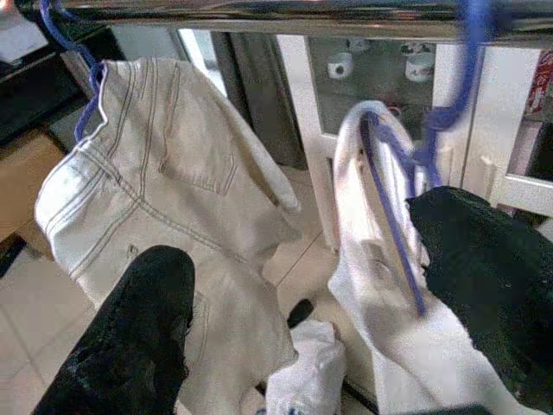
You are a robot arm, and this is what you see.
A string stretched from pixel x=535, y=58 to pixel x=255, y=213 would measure 16.0 in.
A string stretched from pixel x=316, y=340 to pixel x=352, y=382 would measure 5.1 in.
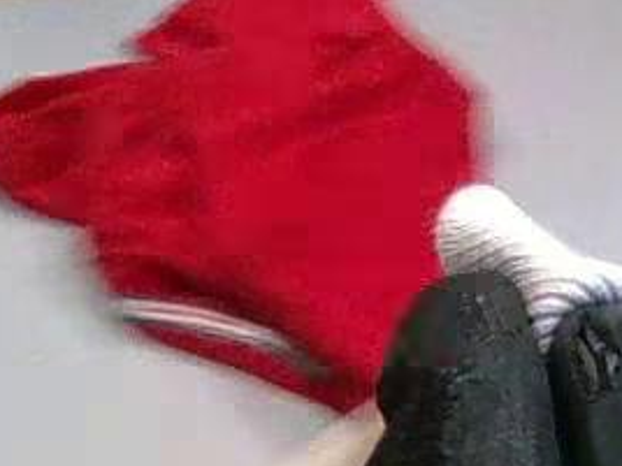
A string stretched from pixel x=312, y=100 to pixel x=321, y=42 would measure 5.3 in.
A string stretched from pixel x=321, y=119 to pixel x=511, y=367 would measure 17.2 in.
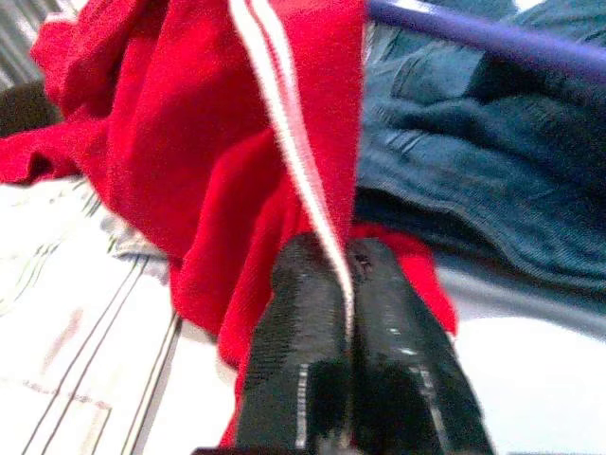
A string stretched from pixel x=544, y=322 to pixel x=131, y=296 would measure 7.4 in.
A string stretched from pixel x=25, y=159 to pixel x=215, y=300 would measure 12.2 in.
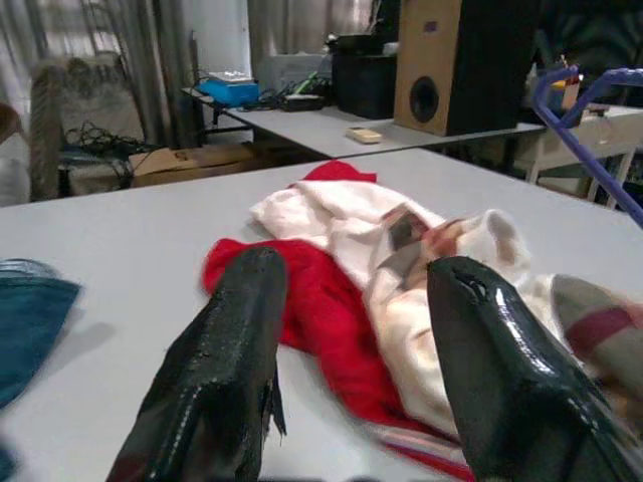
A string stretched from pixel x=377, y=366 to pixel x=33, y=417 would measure 10.0 in.
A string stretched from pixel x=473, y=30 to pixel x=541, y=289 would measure 32.8 in.
